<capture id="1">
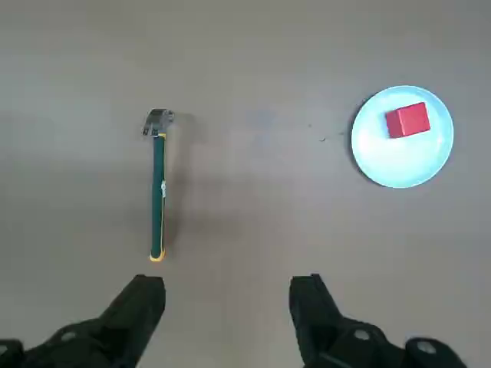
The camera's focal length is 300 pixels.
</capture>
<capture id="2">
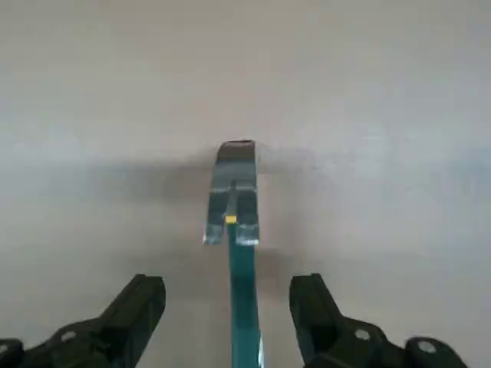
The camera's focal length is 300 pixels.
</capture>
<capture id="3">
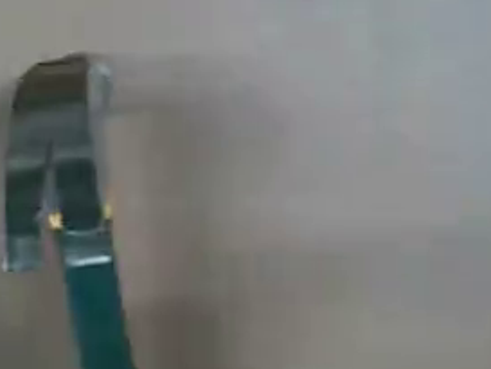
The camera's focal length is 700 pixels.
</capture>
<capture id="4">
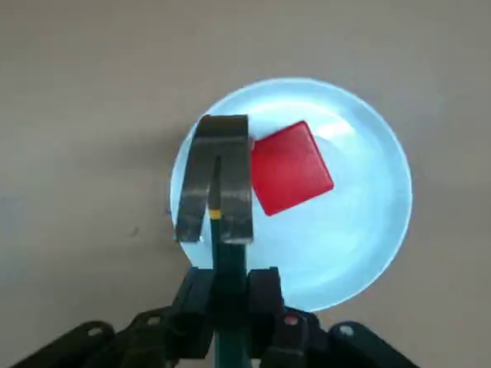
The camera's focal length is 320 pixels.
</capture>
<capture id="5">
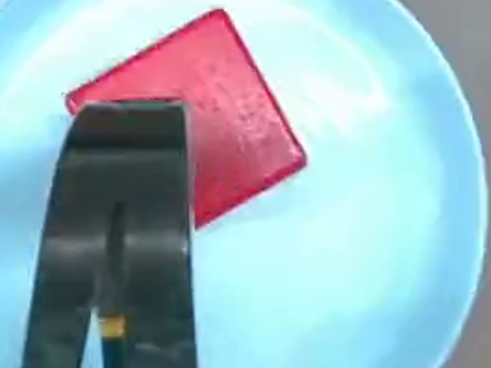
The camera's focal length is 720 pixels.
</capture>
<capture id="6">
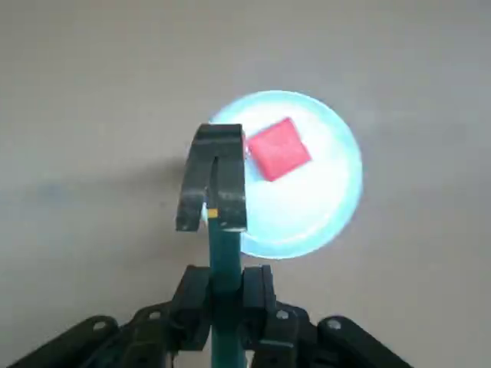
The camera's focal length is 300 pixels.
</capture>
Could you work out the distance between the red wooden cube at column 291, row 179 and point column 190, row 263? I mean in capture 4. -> Around 0.129 m, point to point.
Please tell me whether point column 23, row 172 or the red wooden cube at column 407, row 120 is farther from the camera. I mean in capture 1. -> Point column 23, row 172 is farther.
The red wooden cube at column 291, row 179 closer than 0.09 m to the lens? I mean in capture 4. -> Nope
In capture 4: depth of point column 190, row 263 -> 0.280 m from the camera.
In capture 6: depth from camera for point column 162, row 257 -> The depth is 0.343 m.
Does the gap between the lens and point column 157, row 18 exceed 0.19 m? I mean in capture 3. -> Yep
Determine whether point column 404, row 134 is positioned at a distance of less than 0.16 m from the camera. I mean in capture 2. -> Nope
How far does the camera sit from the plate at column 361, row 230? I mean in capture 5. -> 0.249 m or so.
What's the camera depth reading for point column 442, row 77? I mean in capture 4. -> It's 0.239 m away.
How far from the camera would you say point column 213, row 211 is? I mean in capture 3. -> Roughly 0.257 m.
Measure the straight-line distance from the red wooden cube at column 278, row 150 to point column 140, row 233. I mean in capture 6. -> Around 0.184 m.
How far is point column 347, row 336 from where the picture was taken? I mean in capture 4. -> Maybe 0.094 m.
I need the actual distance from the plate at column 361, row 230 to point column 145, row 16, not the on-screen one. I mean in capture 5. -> About 0.101 m.
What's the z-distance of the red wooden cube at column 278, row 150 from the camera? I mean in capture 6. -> It's about 0.287 m away.
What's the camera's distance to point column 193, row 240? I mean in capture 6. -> 0.344 m from the camera.
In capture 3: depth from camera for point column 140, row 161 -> Point column 140, row 161 sits about 0.252 m away.
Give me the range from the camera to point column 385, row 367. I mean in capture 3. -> Close to 0.272 m.
